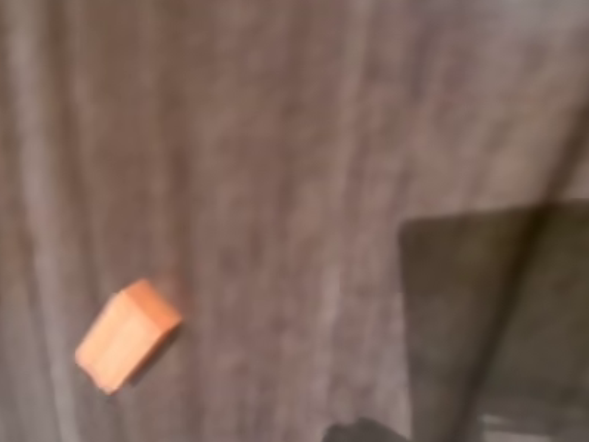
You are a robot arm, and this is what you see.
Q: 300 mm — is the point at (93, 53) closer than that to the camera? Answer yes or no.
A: yes
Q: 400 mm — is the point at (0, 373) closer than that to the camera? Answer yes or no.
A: yes
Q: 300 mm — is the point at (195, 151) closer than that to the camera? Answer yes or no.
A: yes
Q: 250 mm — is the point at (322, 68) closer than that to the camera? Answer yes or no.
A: yes
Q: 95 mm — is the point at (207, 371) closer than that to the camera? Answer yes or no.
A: no
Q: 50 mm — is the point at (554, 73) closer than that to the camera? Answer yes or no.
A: no
